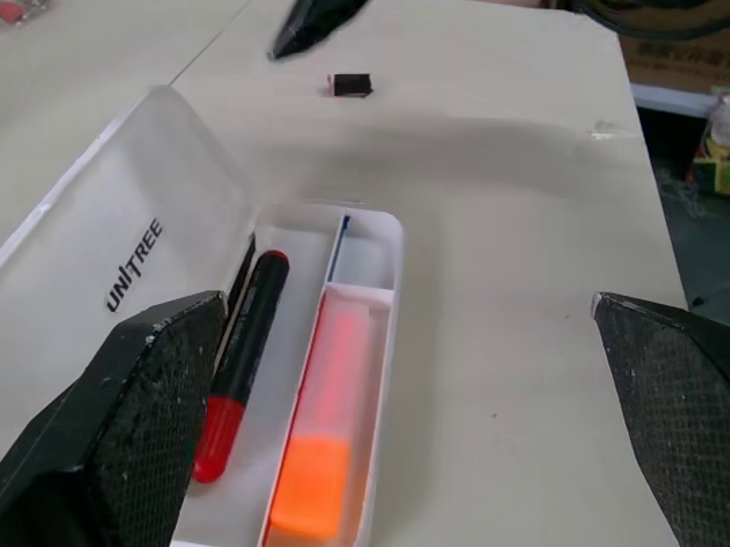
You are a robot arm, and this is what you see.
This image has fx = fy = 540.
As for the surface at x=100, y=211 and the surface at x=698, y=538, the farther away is the surface at x=100, y=211.
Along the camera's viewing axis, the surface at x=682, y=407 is 7 cm out.
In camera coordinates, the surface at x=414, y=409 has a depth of 25 cm.
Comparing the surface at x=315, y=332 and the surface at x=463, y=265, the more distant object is the surface at x=463, y=265.
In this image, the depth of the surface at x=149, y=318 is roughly 8 cm.
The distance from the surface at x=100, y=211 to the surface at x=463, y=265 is 19 cm.
